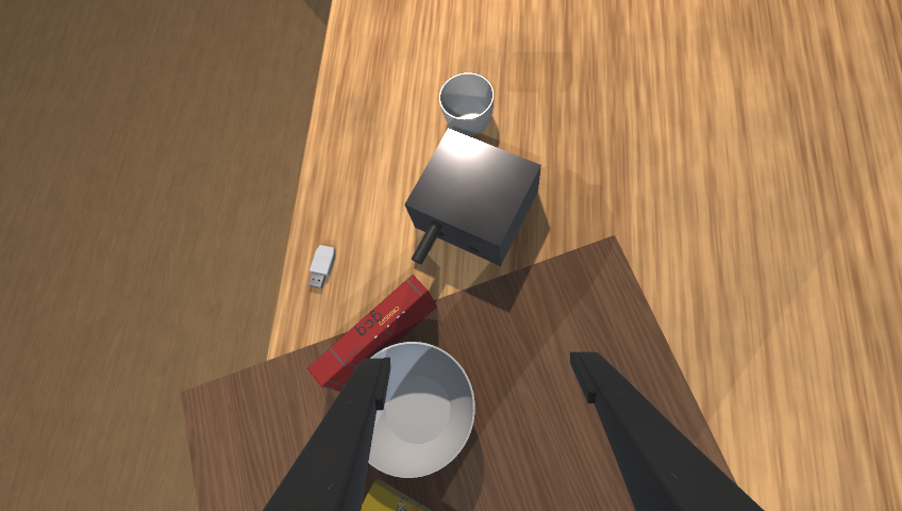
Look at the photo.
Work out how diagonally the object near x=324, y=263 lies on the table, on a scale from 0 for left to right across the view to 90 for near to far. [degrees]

~76 deg.

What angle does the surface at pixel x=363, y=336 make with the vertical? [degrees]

~90 deg.

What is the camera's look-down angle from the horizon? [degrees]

~70 deg.

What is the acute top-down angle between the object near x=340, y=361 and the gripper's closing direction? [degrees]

~40 deg.

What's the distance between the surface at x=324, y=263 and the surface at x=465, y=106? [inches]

~8 in.

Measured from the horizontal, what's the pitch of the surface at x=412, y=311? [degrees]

~89 deg.

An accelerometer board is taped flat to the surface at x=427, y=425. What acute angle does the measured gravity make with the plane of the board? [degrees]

~90 deg.

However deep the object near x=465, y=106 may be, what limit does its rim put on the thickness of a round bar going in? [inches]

~2 in.

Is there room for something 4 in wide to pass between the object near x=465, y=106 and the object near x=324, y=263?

Yep.

